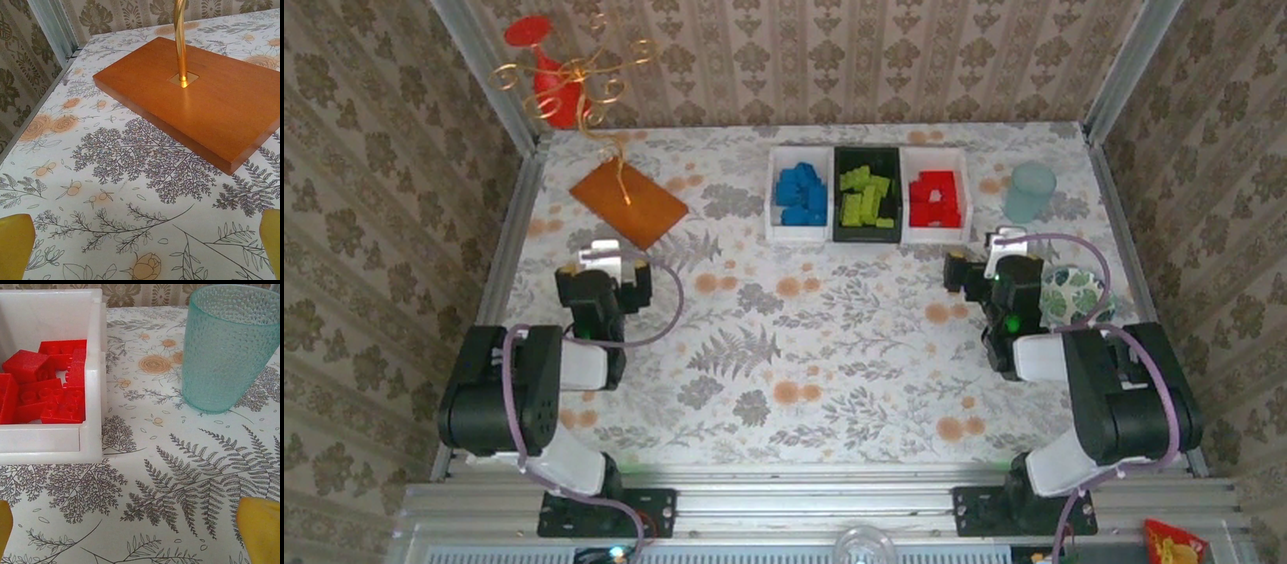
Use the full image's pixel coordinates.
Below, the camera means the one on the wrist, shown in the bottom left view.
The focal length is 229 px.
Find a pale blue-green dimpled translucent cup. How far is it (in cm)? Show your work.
Location: (231, 348)
Opposite edges: (183, 342), (271, 355)
Apparent span = sqrt((271 - 183)^2 + (355 - 342)^2) = 89 px
Real span ≈ 6.8 cm
Distance from the camera = focal length * real span / apparent span = 229 * 6.8 / 89 = 17.5 cm
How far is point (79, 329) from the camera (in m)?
0.263
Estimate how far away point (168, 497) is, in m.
0.173
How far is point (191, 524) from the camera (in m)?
0.160
